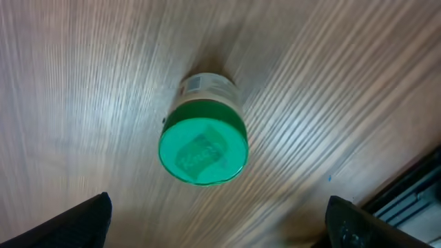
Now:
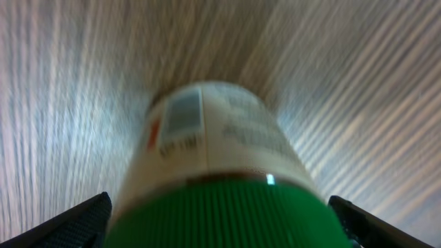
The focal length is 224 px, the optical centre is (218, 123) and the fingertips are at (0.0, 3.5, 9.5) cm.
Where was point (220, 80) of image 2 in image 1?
[213, 72]
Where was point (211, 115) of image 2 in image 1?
[203, 85]
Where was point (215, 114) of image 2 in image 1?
[205, 85]
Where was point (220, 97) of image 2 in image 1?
[211, 79]
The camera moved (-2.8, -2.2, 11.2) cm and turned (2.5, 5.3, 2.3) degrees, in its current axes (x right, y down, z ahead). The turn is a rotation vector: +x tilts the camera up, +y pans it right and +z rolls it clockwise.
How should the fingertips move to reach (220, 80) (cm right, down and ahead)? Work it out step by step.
Match in image 1: (213, 72)
Lens distortion: small
Corrected for the turn = (213, 72) rotated by (-2.5, -5.3, -2.3) degrees = (190, 83)
Disparity in x = 190 - 220 = -30 px
Pixels from centre = 190 - 218 = -28 px
Depth = (focal length * move right - pixels from centre * move ahead) / disparity = (224 * (-2.8) - (-28) * 11.2) / (-30) = (-627.2 - (-313.6)) / (-30) = -313.6 / (-30) = 10.5 cm
Right of the camera = (x - centre x) * depth / focal length = (220 - 218) * 10.5 / 224 = 0.1 cm
Down from the camera = (y - centre y) * depth / focal length = (80 - 123) * 10.5 / 224 = -2.0 cm
From the fingertips = (right, down, depth) - fingertips = (0.1, -2.0, 10.5) - (0.0, 3.5, 9.5) = (0.1, -5.5, 1.0) cm
Is that point where the fingertips would close? no
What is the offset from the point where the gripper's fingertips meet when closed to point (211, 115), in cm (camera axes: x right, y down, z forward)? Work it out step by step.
Match in image 1: (203, 85)
Lens distortion: small
Corrected for the turn = (203, 85) rotated by (-2.5, -5.3, -2.3) degrees = (181, 96)
Disparity in x = 181 - 211 = -30 px
Pixels from centre = 181 - 218 = -37 px
Depth = (focal length * move right - pixels from centre * move ahead) / disparity = (224 * (-2.8) - (-37) * 11.2) / (-30) = (-627.2 - (-414.4)) / (-30) = -212.8 / (-30) = 7.1 cm
Right of the camera = (x - centre x) * depth / focal length = (211 - 218) * 7.1 / 224 = -0.2 cm
Down from the camera = (y - centre y) * depth / focal length = (115 - 123) * 7.1 / 224 = -0.3 cm
From the fingertips = (right, down, depth) - fingertips = (-0.2, -0.3, 7.1) - (0.0, 3.5, 9.5) = (-0.2, -3.8, -2.4) cm
Is that point where the fingertips would close? no
